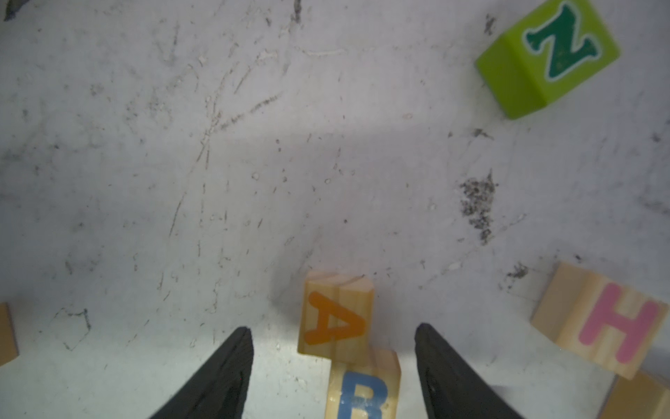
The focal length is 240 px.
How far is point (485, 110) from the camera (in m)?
0.102
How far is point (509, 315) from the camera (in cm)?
10.5
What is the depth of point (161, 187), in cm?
11.8
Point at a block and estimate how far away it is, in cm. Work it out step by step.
Position in the image: (557, 47)
Edges: (521, 18), (569, 90)
Span in pixels = √((569 - 521)² + (90 - 18)²) = 87 px
Real span ≈ 2.9 cm
Distance = focal length · real span / span in pixels = 240 · 2.9 / 87 = 8.0 cm
